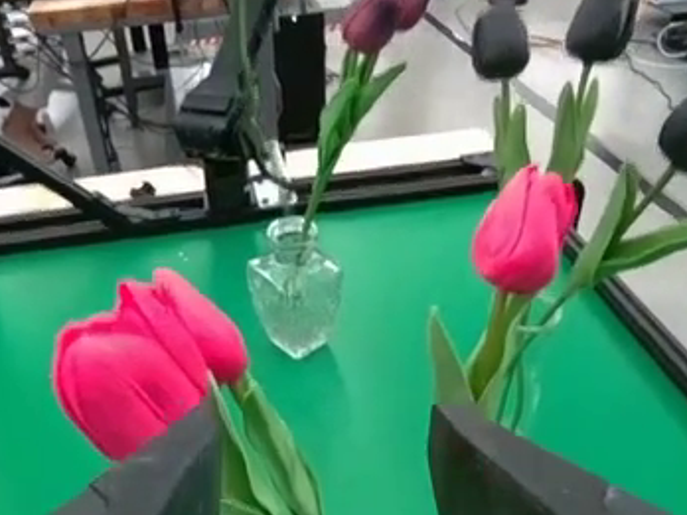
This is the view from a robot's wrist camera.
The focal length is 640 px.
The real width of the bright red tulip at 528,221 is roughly 0.028 m.
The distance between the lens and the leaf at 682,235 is 0.325 m.
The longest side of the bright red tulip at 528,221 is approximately 0.043 m.
